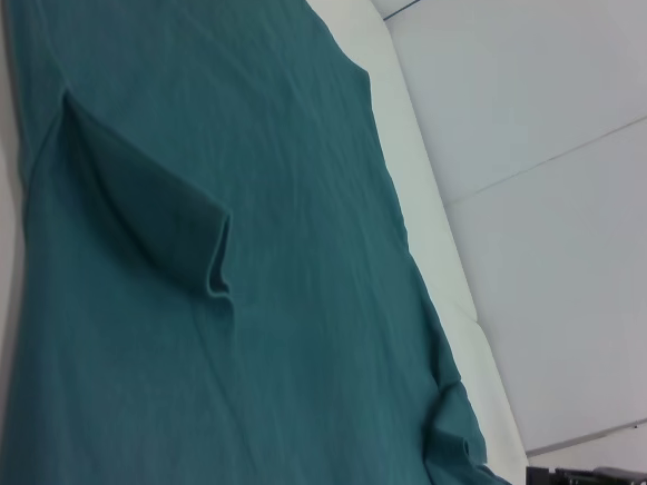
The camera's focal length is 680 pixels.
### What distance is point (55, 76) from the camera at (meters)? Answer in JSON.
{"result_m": 0.268}

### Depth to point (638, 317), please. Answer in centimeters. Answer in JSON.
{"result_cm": 84.4}

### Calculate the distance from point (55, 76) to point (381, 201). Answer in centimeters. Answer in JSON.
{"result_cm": 46.7}

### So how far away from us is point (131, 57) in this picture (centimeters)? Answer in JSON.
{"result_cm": 37.5}

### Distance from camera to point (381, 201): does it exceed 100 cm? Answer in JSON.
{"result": false}

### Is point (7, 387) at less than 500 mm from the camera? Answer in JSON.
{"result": true}

